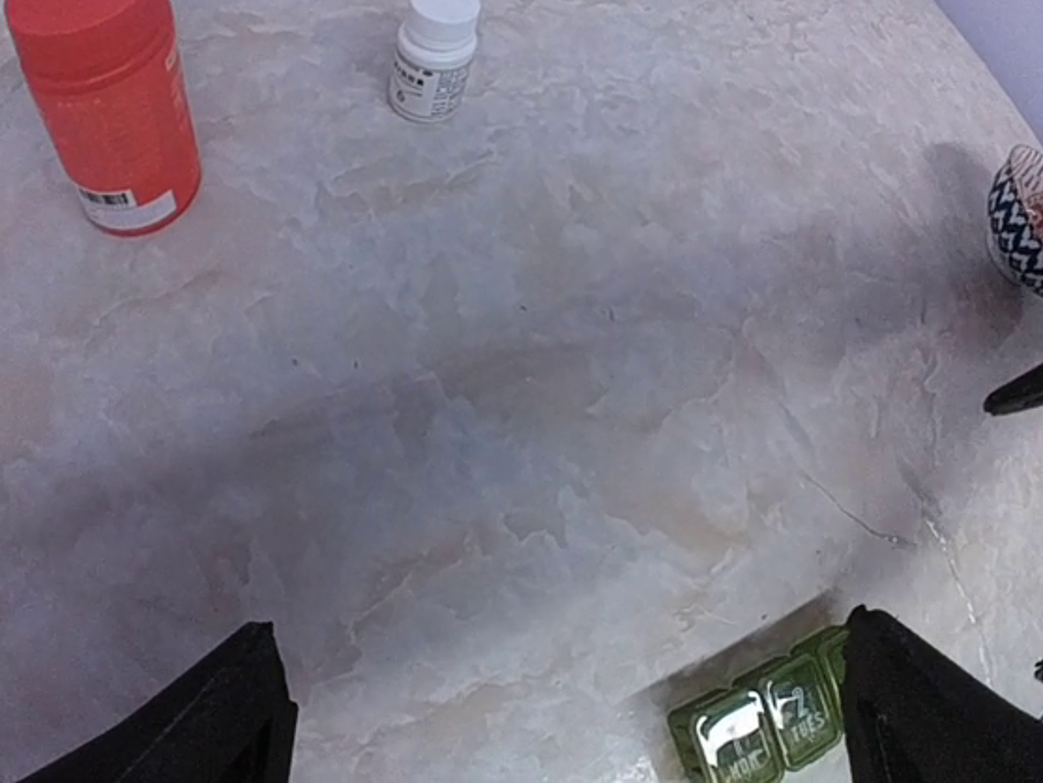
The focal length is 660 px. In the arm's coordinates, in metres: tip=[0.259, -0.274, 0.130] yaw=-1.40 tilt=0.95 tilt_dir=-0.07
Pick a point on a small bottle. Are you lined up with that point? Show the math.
Small bottle: pixel (435, 38)
Spot straight below the gripper: (445, 647)
Gap right in the picture ≈ -0.025 m
Gap up in the picture ≈ 0.214 m
Picture right, in the arm's axes = (cos(yaw), sin(yaw)) = (cos(-1.40), sin(-1.40)) = (0.170, -0.985)
Picture up, in the arm's axes = (-sin(yaw), cos(yaw)) = (0.985, 0.170)
Move = gap right × picture right + gap up × picture up = -0.025 × (0.170, -0.985) + 0.214 × (0.985, 0.170) = (0.207, 0.061) m
Target = tip + move = (0.259, -0.274) + (0.207, 0.061) = (0.466, -0.213) m
Length of the move = √(0.207² + 0.061²) = 0.216 m
Lined up (within 0.02 m)? 0.216 ≥ 0.02, so no
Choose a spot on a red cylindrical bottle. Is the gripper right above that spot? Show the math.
Red cylindrical bottle: pixel (90, 19)
Spot straight below the gripper: (445, 647)
Gap right in the picture ≈ -0.125 m
Gap up in the picture ≈ 0.140 m
Picture right, in the arm's axes = (cos(yaw), sin(yaw)) = (cos(-1.40), sin(-1.40)) = (0.170, -0.985)
Picture up, in the arm's axes = (-sin(yaw), cos(yaw)) = (0.985, 0.170)
Move = gap right × picture right + gap up × picture up = -0.125 × (0.170, -0.985) + 0.140 × (0.985, 0.170) = (0.117, 0.147) m
Target = tip + move = (0.259, -0.274) + (0.117, 0.147) = (0.376, -0.127) m
Length of the move = √(0.117² + 0.147²) = 0.188 m
Lined up (within 0.02 m)? 0.188 ≥ 0.02, so no
